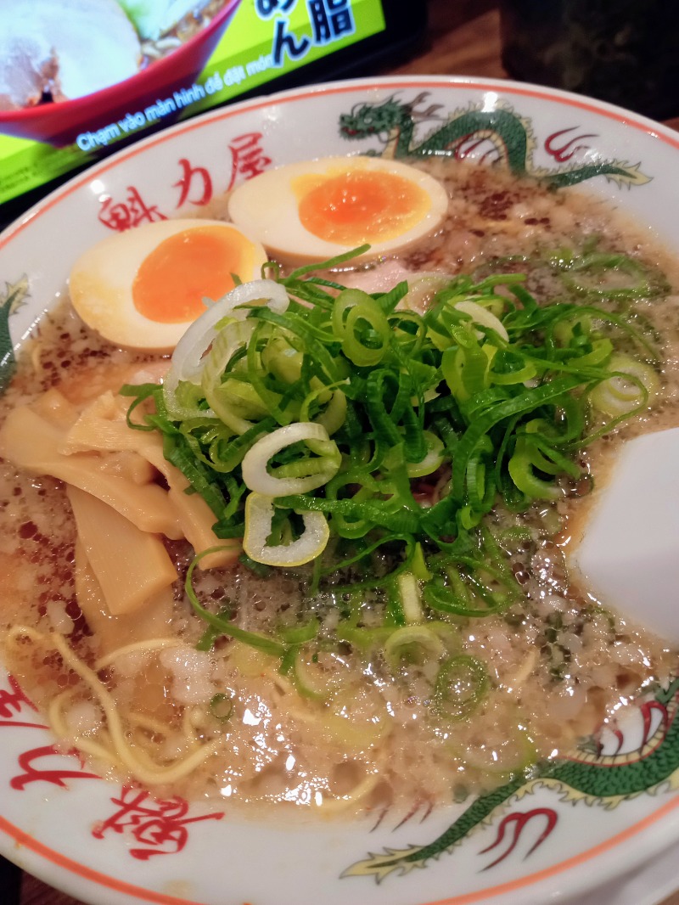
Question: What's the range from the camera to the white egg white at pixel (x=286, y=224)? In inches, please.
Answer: It's about 8.6 in away.

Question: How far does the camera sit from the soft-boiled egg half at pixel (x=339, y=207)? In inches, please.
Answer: I'd say 8.7 in.

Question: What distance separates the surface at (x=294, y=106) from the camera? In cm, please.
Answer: Looks like 23.2 cm.

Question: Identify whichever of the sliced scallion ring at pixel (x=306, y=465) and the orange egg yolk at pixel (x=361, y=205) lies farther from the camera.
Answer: I'd go with the orange egg yolk.

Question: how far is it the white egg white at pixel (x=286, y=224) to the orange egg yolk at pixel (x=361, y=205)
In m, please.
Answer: I'd say 0.020 m.

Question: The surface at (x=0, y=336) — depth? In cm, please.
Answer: It's 21.3 cm away.

